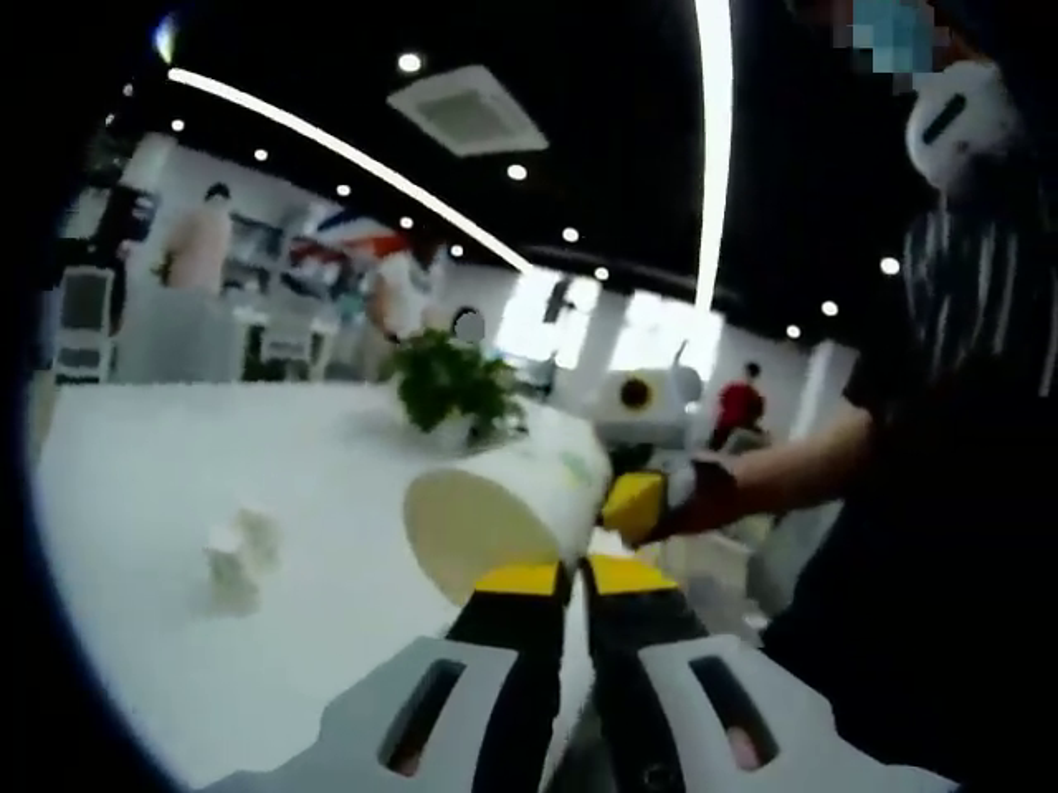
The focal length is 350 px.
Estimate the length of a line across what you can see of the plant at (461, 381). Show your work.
Real size ≈ 28.4 cm
Edge pixels: (405, 407), (505, 362)
Apparent size = √((505 - 405)² + (407 - 362)²) = 110 px
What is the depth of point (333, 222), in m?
3.946
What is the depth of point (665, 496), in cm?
18.6
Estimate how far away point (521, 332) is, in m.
5.978
